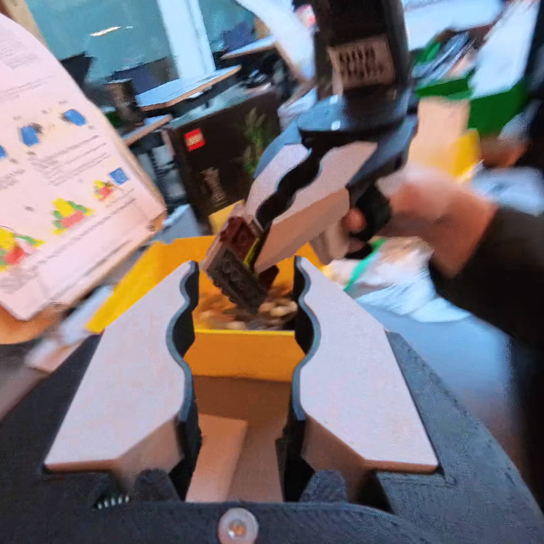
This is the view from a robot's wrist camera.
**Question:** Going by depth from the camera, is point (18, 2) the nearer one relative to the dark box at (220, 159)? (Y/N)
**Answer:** N

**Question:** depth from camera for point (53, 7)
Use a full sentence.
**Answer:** The camera's distance to point (53, 7) comes out to 4.110m.

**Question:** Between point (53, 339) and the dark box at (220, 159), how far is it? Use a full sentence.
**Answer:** The dark box at (220, 159) and point (53, 339) are 0.403m apart.

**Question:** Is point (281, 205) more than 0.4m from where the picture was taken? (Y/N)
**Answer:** N

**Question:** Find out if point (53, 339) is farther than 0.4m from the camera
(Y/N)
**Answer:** Y

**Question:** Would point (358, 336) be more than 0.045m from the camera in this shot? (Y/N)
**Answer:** Y

